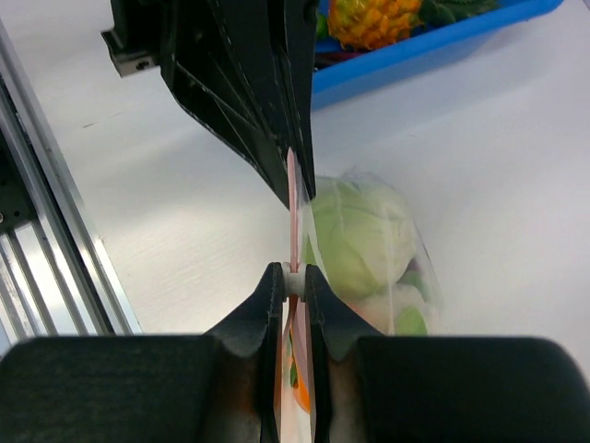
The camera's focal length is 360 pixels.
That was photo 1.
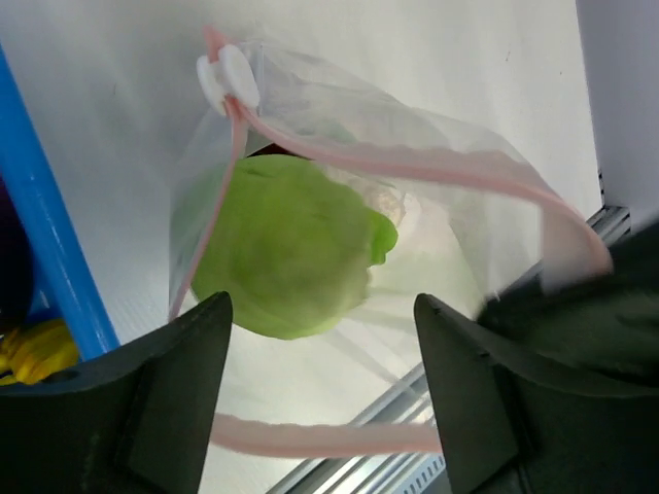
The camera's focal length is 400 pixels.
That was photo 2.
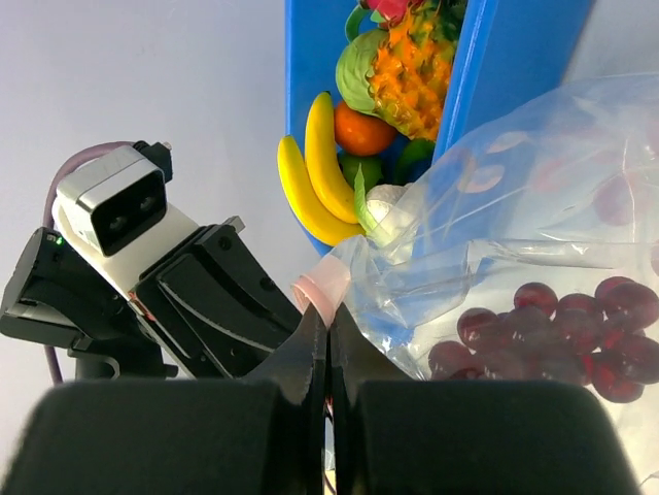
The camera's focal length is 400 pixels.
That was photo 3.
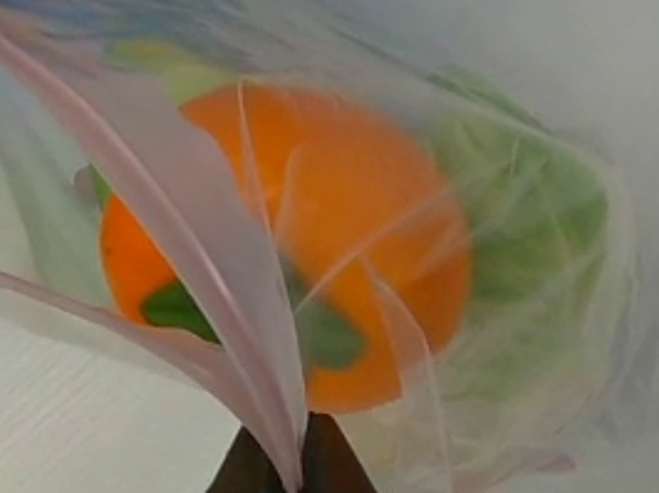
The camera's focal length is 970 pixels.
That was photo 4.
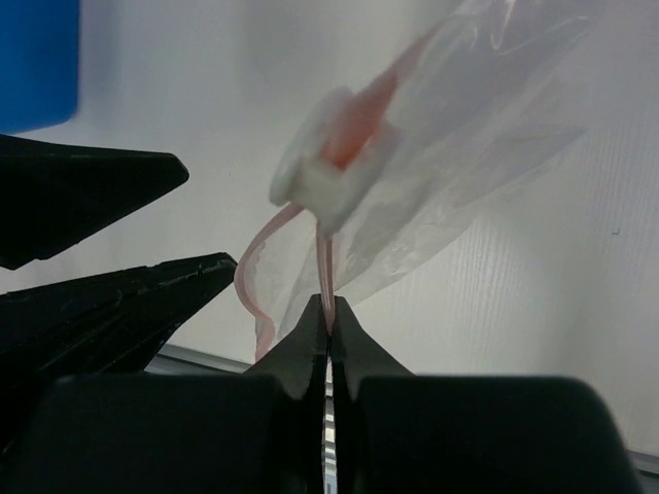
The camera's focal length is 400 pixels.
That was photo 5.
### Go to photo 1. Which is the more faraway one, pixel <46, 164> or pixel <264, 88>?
pixel <46, 164>

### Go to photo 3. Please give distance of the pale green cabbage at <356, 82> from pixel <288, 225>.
37.9 cm

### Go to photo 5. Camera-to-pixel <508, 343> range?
35.0 cm

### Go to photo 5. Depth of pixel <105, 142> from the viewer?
43.8 cm

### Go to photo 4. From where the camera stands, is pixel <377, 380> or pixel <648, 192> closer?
pixel <377, 380>

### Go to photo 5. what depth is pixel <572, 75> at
27.5 cm

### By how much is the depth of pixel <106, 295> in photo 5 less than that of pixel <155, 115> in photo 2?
20.4 cm

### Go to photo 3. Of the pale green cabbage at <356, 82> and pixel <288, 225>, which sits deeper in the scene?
pixel <288, 225>

